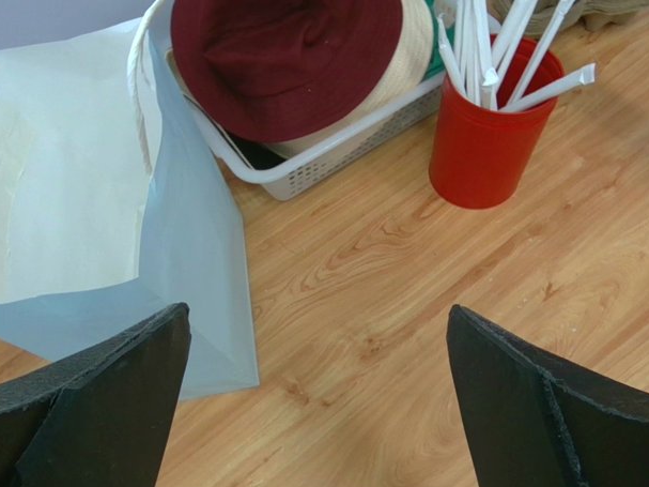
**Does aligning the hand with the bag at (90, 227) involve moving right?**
no

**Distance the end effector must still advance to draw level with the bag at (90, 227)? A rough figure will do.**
8 in

